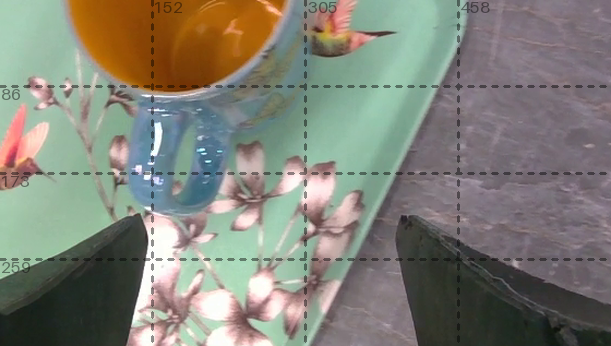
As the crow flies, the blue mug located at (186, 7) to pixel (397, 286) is 7.6in.
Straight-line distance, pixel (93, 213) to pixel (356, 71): 6.9in.
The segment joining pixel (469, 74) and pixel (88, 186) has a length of 9.0in.
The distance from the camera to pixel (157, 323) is 10.6in.
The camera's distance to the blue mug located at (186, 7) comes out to 9.9in.
